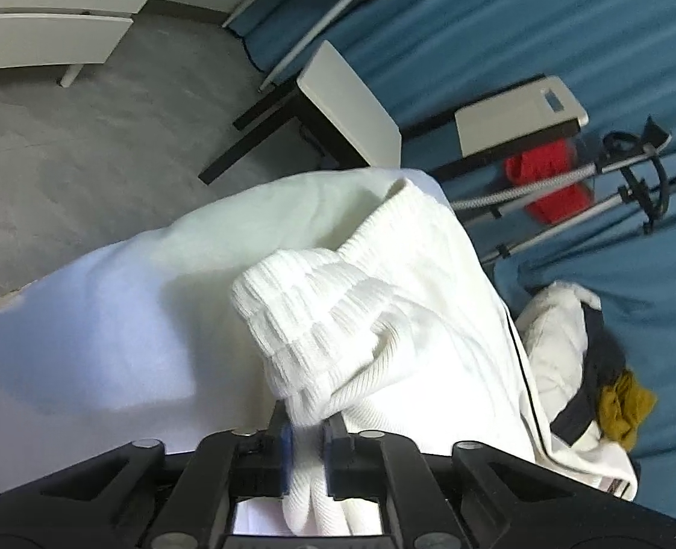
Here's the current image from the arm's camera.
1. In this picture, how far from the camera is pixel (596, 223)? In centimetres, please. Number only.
135.7
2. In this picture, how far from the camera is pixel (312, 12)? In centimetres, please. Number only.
152.6
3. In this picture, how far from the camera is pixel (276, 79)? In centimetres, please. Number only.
164.3
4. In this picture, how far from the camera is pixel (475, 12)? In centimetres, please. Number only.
133.1
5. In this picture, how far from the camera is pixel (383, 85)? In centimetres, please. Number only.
155.2
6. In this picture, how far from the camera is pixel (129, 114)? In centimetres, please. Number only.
108.2
